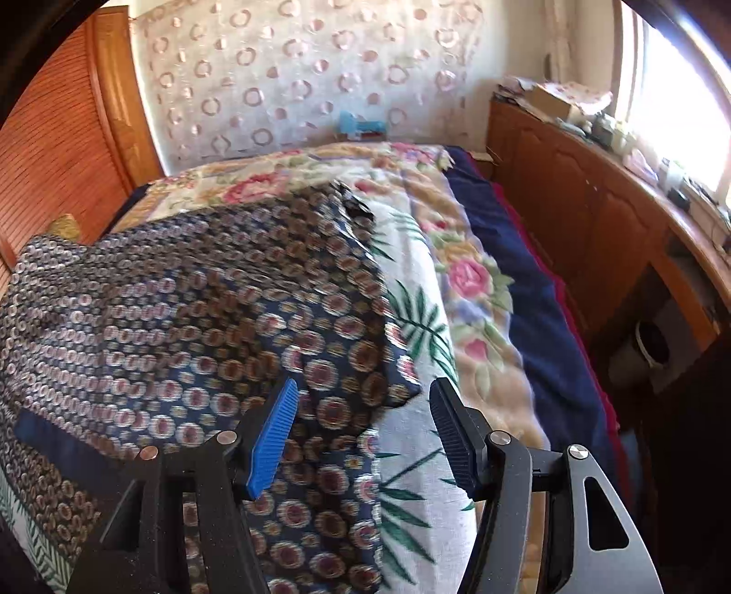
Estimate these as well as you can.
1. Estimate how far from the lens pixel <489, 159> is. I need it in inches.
61.0in
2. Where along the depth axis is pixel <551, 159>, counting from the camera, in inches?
37.5in
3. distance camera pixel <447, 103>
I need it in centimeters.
143.8cm
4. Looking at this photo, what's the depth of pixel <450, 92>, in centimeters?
137.0cm
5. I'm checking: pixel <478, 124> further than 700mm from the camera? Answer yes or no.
yes
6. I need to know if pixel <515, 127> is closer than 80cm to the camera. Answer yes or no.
no
